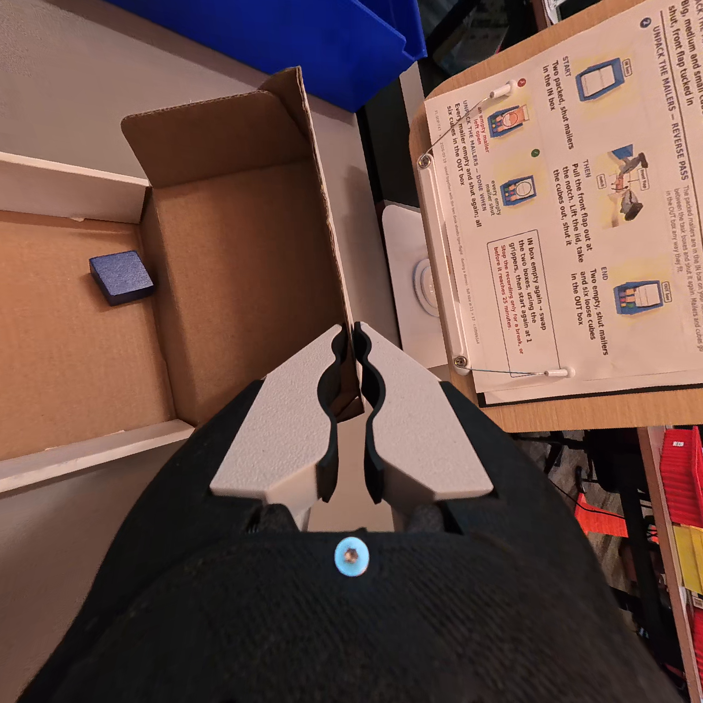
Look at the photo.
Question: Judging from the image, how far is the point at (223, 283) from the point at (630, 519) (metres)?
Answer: It comes to 1.905 m.

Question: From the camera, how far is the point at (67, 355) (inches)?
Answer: 7.1 in or so.

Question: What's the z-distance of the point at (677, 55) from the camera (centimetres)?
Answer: I'd estimate 21.8 cm.

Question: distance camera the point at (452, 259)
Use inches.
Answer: Estimated at 11.1 in.

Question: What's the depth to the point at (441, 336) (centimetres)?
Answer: Maybe 43.6 cm.

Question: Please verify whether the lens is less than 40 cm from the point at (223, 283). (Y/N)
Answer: Y

